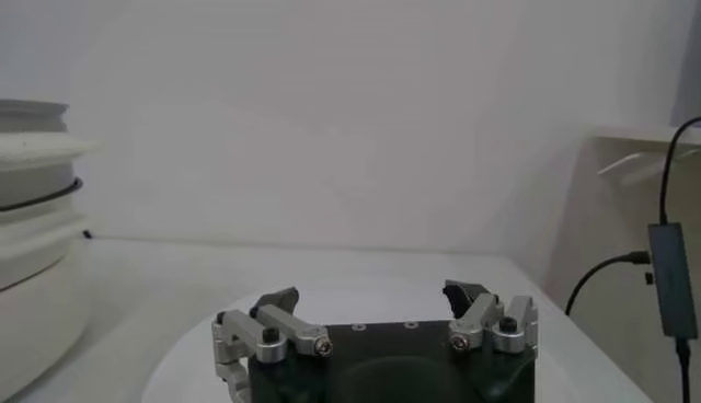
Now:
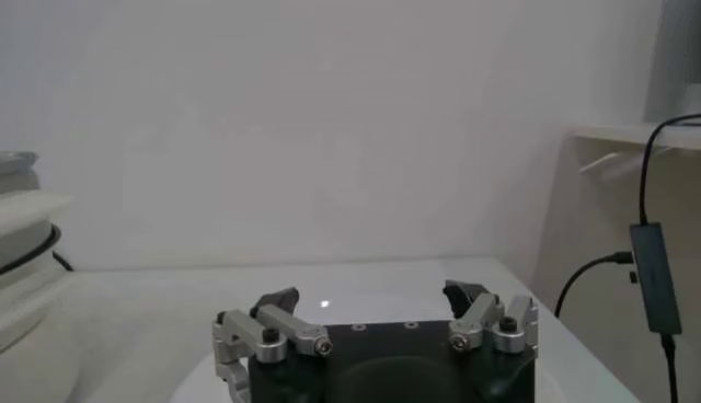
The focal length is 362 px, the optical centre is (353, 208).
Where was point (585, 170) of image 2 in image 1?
[604, 172]
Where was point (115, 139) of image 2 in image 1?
[140, 109]
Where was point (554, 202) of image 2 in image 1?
[571, 204]
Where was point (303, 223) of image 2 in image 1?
[316, 207]
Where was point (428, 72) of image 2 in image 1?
[451, 63]
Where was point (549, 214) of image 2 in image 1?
[564, 216]
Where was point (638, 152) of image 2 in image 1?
[660, 155]
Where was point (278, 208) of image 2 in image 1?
[292, 189]
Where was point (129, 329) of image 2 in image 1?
[138, 290]
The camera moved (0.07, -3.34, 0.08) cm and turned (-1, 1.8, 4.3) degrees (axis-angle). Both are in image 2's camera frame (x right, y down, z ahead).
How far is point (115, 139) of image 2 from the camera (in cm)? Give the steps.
Same point in image 1: (140, 109)
Lens distortion: small
Corrected for the turn = (140, 109) rotated by (1, -1.8, -4.3) degrees = (116, 117)
Disparity in y = 117 - 139 = -22 px
Pixels from centre = 117 - 208 = -91 px
Depth = (focal length × move down - pixels from centre × move ahead) / disparity = (362 × (-3.34) - (-91) × 0.08) / (-22) = (-1209.08 - (-7.28)) / (-22) = -1201.8 / (-22) = 54.6 cm
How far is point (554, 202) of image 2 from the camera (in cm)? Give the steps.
Same point in image 1: (571, 204)
Lens distortion: small
Corrected for the turn = (571, 204) rotated by (1, -1.8, -4.3) degrees = (555, 182)
Disparity in y = 182 - 202 = -20 px
Pixels from centre = 182 - 208 = -26 px
Depth = (focal length × move down - pixels from centre × move ahead) / disparity = (362 × (-3.34) - (-26) × 0.08) / (-20) = (-1209.08 - (-2.08)) / (-20) = -1207 / (-20) = 60.4 cm
